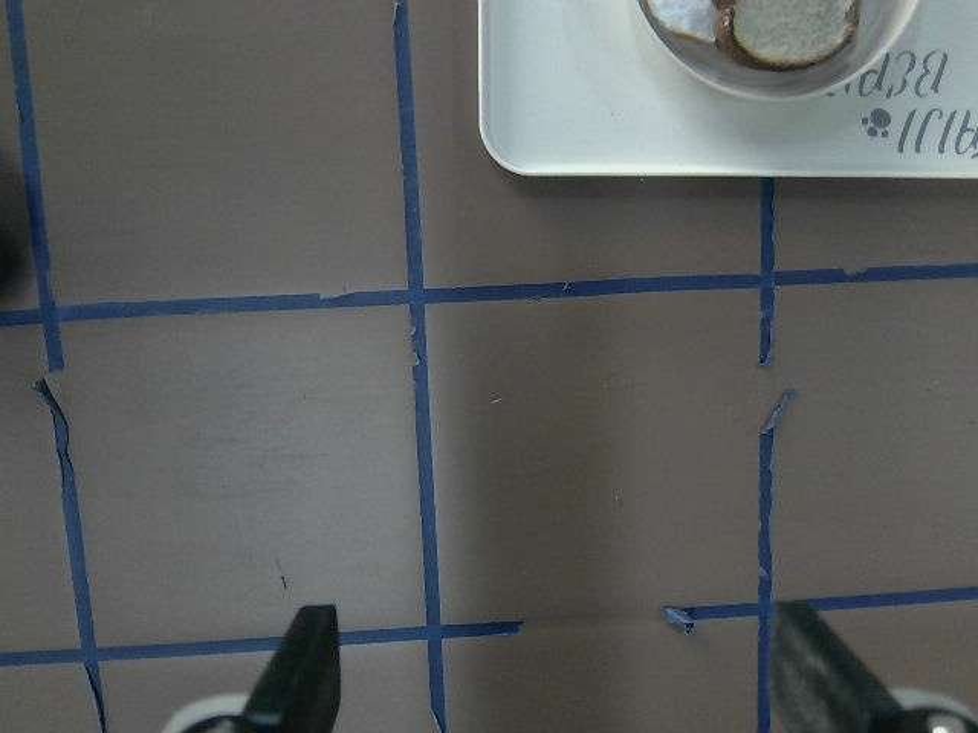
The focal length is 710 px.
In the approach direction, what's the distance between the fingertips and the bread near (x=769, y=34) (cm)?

Approx. 28.6 centimeters.

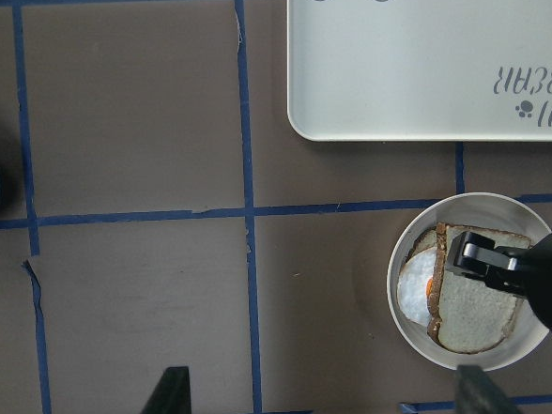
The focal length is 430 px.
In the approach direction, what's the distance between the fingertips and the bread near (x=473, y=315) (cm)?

Approx. 30.5 centimeters.

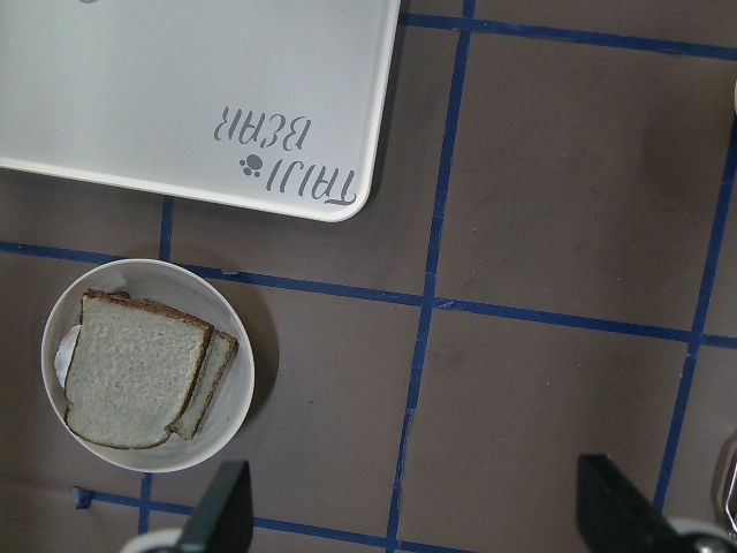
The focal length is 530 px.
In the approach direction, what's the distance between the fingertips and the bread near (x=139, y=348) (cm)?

Approx. 30.5 centimeters.

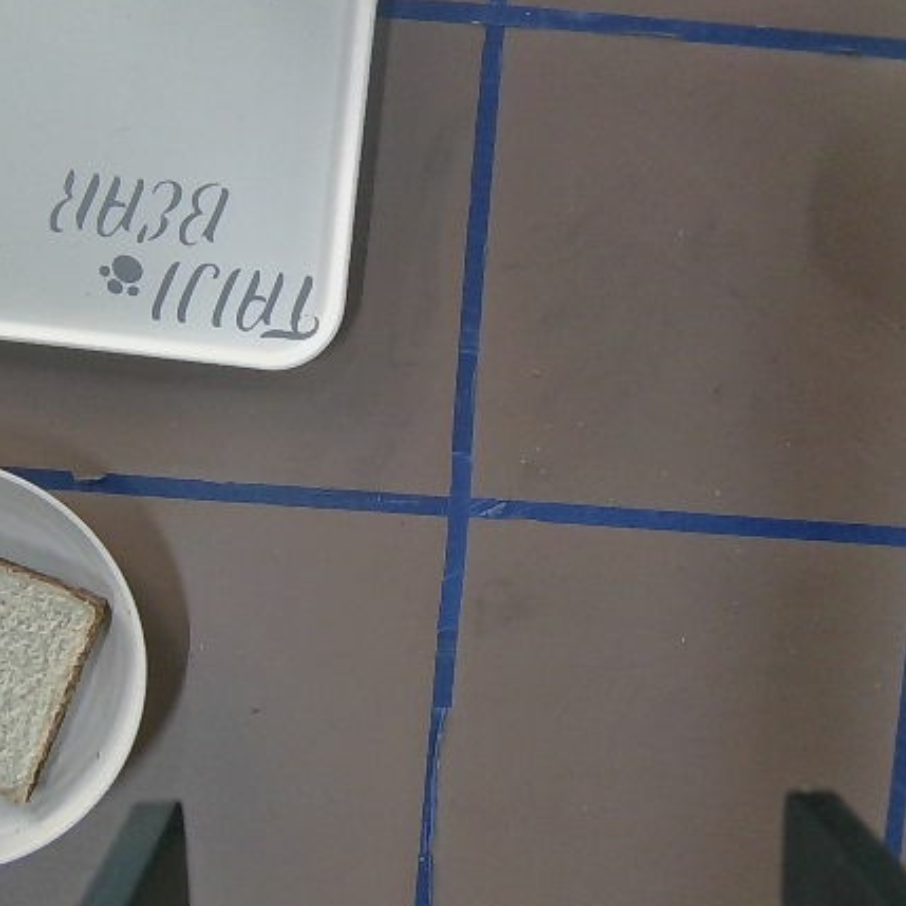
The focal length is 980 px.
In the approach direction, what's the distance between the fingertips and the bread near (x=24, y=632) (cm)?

Approx. 30.2 centimeters.

